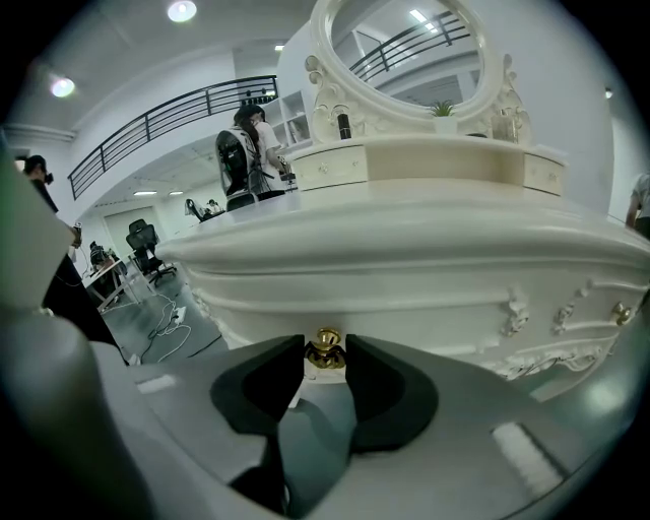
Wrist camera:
Prompt: how far apart the white ornate dressing table seen at <427, 244> and the spot at <423, 271>
Response: 3.0 cm.

Prompt: Am I right that the white ornate dressing table seen at <427, 244> is closer to the camera than the spot at <448, 157>, or not?
Response: Yes.

Prompt: Please identify which of the spot at <423, 271> and the spot at <199, 161> is nearest the camera.
Response: The spot at <423, 271>.

Prompt: From where the camera sits, does the spot at <416, 151> lie nearer than the spot at <207, 171>?
Response: Yes.

Prompt: Does the spot at <418, 147> fall at a range of less than 50 cm from the camera?
Response: Yes.

Prompt: the camera and the spot at <341, 313> more than 6.3 cm apart?
Response: Yes.

Prompt: Distance, the spot at <448, 157> to the spot at <341, 313>?
Response: 40.0 cm.

